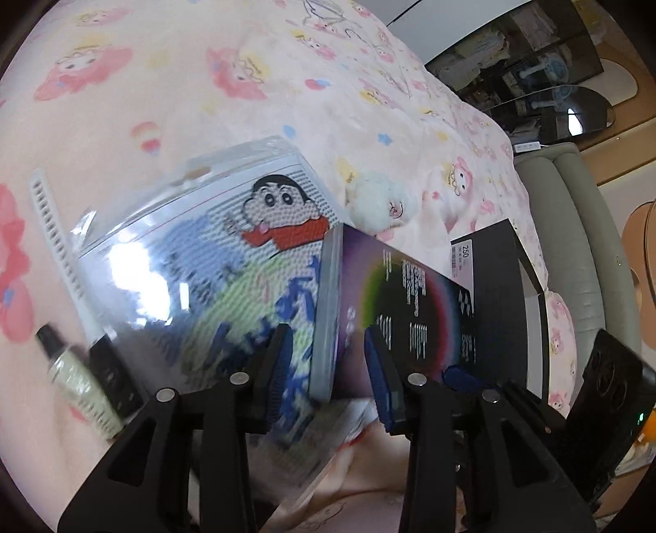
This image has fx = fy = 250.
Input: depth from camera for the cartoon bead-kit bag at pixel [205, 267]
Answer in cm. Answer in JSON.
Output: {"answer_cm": 13.3}
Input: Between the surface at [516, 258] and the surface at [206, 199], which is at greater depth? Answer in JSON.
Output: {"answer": "surface at [516, 258]"}
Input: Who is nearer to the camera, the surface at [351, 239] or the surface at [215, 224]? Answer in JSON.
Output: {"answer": "surface at [215, 224]"}
